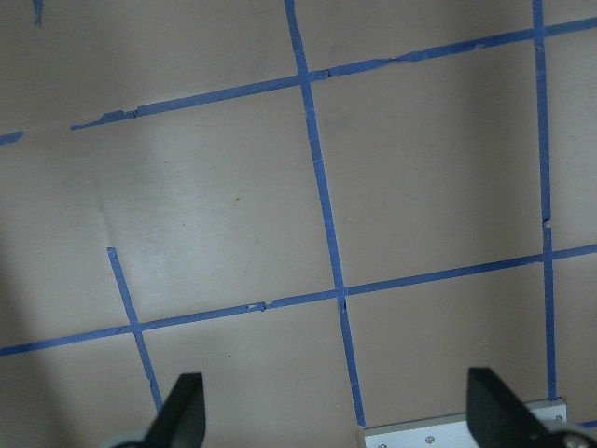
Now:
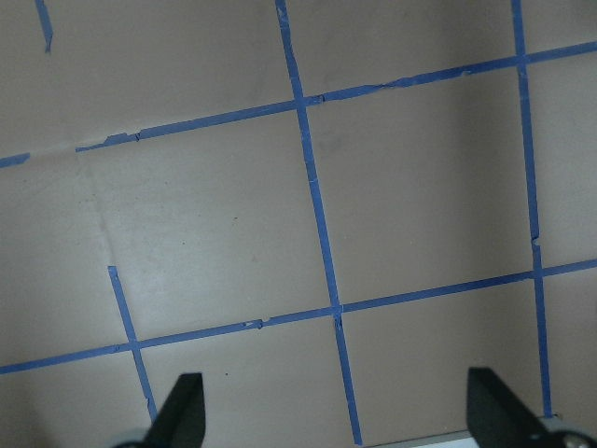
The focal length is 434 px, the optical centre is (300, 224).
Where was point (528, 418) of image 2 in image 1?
on the gripper
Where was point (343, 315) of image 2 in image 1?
[348, 298]
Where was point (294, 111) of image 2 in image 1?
[298, 87]
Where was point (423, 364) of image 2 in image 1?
[427, 347]
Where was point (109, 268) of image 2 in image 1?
[108, 250]
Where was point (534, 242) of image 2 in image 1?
[544, 224]
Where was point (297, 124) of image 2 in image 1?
[301, 101]
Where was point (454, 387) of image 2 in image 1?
[459, 370]
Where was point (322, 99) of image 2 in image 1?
[327, 74]
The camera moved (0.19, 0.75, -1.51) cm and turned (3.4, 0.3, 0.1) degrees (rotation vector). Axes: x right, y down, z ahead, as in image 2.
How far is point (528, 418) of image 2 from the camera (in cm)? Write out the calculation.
In image 1: it moves with the camera, so can't triangulate
Depth ≈ 11.1 cm
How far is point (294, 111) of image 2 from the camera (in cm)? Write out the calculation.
In image 1: (298, 87)
Lens distortion: small
With the camera's turn undone = (298, 87) rotated by (-3.4, -0.3, -0.1) degrees = (296, 115)
Parallax in y = 115 − 111 = 4 px, too small to triangulate
Depth ≈ 46.8 cm
